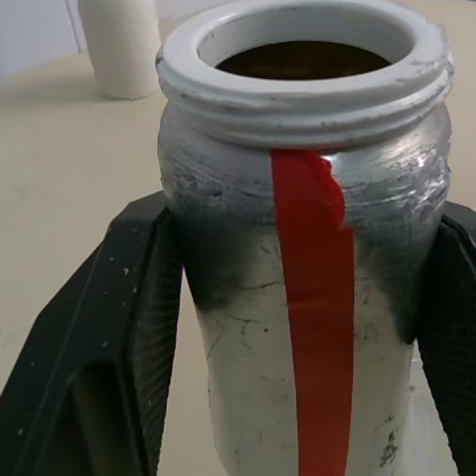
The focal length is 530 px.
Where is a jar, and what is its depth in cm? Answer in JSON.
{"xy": [304, 185], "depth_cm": 6.4}
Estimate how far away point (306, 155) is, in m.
0.06
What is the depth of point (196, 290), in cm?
8.7
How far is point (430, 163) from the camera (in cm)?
6.9
